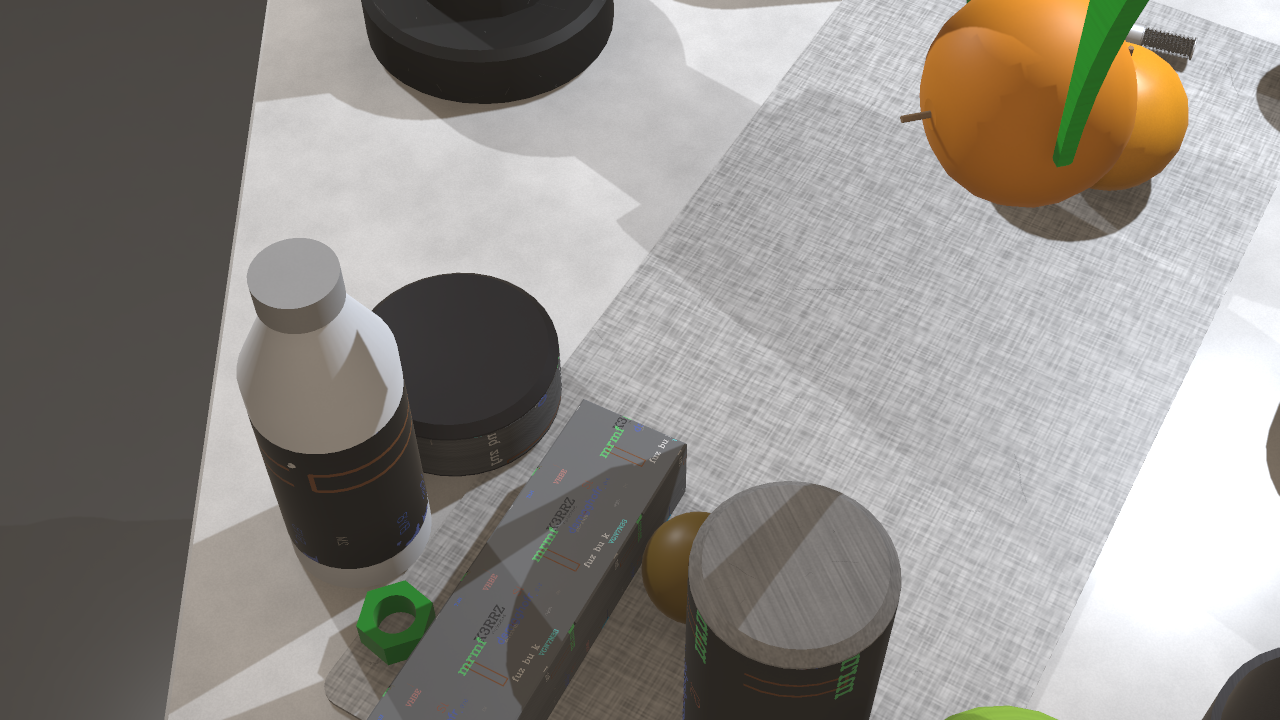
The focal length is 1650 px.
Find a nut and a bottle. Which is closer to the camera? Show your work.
Nut: pixel (387, 606), depth ≈ 62.9 cm
Bottle: pixel (332, 419), depth ≈ 55.3 cm
Depths: 55.3 < 62.9
Closer to the camera: bottle
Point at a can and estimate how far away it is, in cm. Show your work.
Pixel: (474, 369)
Edges: (449, 273), (509, 463)
Span in the image = √((509 − 449)² + (463 − 273)²) = 199 px
Physical span ≈ 8.6 cm
Depth = focal length × physical span / span in the image = 1650 × 8.6 / 199 = 71.3 cm
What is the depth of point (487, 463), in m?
0.664
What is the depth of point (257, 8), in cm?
215.3
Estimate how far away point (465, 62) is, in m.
0.777
